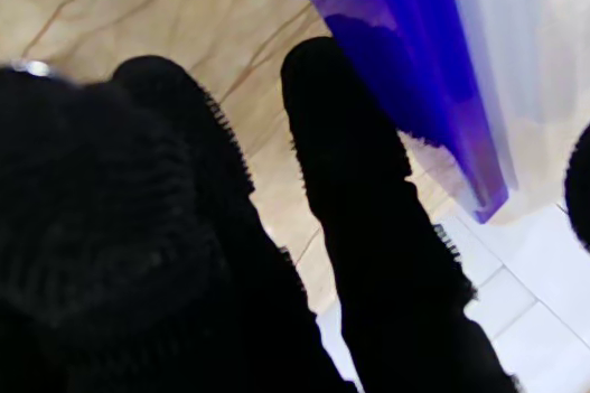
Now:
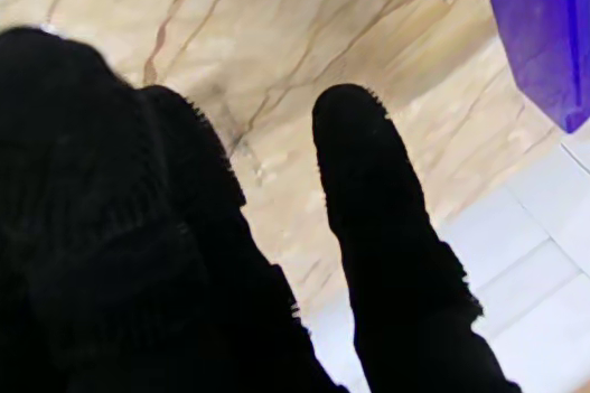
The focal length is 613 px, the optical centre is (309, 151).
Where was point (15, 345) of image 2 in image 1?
on the gripper
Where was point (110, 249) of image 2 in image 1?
on the gripper
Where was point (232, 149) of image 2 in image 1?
hidden
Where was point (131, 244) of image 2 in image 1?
on the gripper
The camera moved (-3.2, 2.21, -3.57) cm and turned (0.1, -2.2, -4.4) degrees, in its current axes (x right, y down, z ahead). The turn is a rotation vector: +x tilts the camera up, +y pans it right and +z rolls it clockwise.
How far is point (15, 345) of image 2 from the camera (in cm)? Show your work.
Match in image 1: it moves with the camera, so can't triangulate
Estimated depth: about 7.1 cm
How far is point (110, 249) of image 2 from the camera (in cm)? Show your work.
Match in image 1: it moves with the camera, so can't triangulate
Estimated depth: about 6.0 cm
